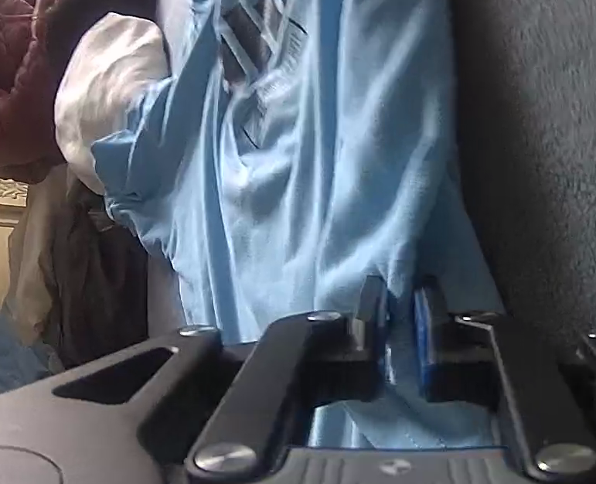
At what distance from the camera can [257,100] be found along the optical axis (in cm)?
31.5

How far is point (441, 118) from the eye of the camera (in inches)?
5.86

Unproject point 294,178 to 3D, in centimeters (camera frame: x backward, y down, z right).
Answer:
(-27.3, -3.0, -0.2)

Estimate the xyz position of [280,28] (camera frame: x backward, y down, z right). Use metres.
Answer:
(-0.301, -0.115, -0.012)

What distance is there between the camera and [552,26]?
0.136m

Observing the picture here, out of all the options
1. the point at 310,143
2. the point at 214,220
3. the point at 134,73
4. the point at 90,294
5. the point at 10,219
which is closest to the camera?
the point at 310,143

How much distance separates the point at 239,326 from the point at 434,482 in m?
0.298

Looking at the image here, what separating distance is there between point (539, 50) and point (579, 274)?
62 mm

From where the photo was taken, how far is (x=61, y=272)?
2.389ft

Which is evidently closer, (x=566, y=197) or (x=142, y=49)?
(x=566, y=197)

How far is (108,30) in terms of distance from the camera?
665 millimetres

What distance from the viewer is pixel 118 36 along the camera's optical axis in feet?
2.152

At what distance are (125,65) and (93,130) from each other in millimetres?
79

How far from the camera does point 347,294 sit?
155 millimetres

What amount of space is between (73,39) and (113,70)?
21.5 centimetres

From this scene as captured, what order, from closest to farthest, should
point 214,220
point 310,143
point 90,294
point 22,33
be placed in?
point 310,143, point 214,220, point 90,294, point 22,33

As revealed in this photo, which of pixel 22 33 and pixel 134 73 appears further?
pixel 22 33

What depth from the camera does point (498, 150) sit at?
0.158 meters

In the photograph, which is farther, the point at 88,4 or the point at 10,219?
the point at 10,219

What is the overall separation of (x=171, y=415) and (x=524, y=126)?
121mm

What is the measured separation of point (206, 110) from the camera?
42.2cm

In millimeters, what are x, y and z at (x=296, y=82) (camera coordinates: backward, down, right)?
(-277, -78, -2)

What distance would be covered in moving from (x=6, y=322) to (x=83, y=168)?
0.794 meters
